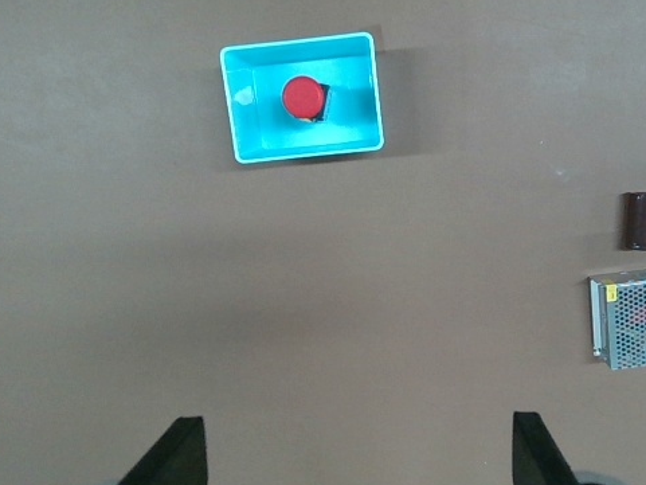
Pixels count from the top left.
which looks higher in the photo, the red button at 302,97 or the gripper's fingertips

the red button at 302,97

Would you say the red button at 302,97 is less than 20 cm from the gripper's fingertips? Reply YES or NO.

NO

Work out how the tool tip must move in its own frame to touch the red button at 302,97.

7.7 cm to the left / 15.7 cm up / 33.7 cm forward

